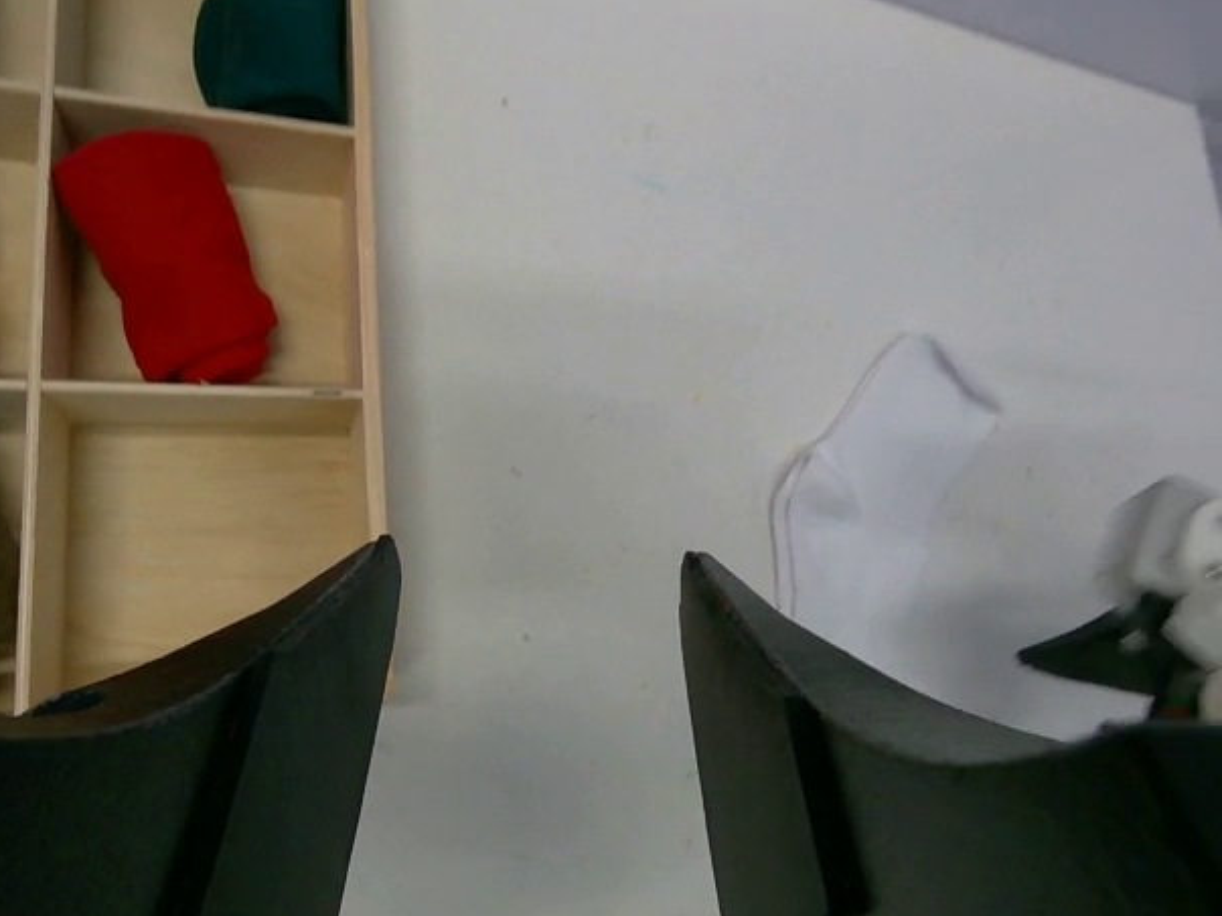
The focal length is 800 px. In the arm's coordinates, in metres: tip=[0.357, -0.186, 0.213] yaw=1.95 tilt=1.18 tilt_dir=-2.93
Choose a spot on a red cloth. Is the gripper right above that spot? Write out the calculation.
Red cloth: pixel (142, 193)
Going straight down, the gripper lands at: (371, 627)
Gap right in the image ~ -0.102 m
Gap up in the image ~ 0.146 m
Image right, in the arm's axes = (cos(yaw), sin(yaw)) = (cos(1.95), sin(1.95)) = (-0.370, 0.929)
Image up, in the arm's axes = (-sin(yaw), cos(yaw)) = (-0.929, -0.370)
Move = gap right * image right + gap up * image up = -0.102 * (-0.370, 0.929) + 0.146 * (-0.929, -0.370) = (-0.098, -0.149) m
New position = tip + move = (0.357, -0.186) + (-0.098, -0.149) = (0.259, -0.335) m
Length of the move = sqrt((-0.098)**2 + (-0.149)**2) = 0.178 m
Lined up (within 0.02 m)? 0.178 >= 0.02, so no
